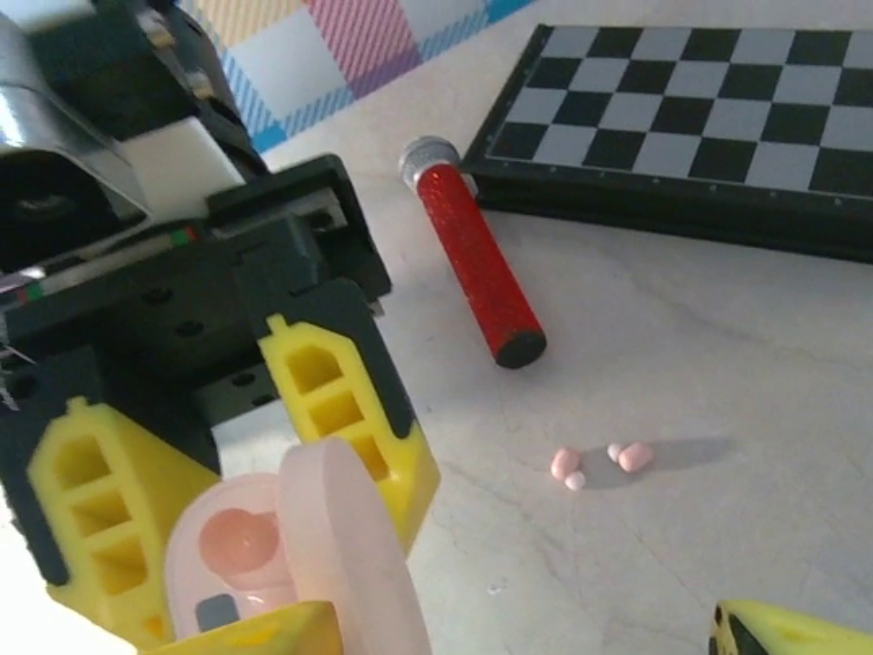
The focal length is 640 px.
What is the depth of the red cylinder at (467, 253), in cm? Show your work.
Actual span ≈ 3.8 cm
Opposite edges: (450, 262), (495, 240)
Apparent span = √((495 - 450)² + (262 - 240)²) = 50 px
Distance = focal length · actual span / apparent span = 640 · 3.8 / 50 = 48.6 cm
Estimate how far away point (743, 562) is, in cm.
35.8
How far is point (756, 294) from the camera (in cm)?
43.6
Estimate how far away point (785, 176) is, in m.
0.424
